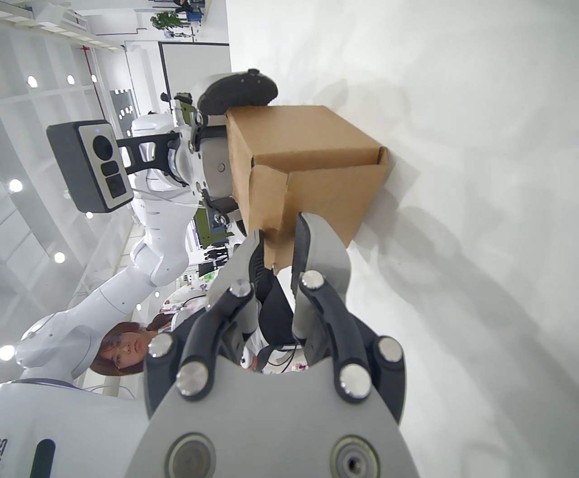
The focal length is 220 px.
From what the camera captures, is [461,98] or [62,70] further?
[62,70]

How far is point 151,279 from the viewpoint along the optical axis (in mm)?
479

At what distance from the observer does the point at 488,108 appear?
0.236 ft

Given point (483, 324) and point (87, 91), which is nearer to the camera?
point (483, 324)

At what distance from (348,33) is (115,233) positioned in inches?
283.06

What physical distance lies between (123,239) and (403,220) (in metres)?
7.34

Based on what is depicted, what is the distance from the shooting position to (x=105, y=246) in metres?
5.24

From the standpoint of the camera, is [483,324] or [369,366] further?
[483,324]

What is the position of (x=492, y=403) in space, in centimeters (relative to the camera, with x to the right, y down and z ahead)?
(9.7, 8.2, 8.5)

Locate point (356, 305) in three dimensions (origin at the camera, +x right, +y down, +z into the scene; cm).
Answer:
(6.6, 7.2, 19.1)

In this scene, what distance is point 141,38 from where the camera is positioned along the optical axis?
4616 mm

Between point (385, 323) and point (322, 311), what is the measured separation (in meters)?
0.11

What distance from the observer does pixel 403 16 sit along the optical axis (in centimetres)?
9.4

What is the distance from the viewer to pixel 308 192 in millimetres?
116

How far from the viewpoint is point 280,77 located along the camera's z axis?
9.63 inches

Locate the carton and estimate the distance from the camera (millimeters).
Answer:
[316, 144], 121 millimeters

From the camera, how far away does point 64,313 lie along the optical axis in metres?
0.42

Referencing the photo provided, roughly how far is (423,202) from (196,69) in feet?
5.40
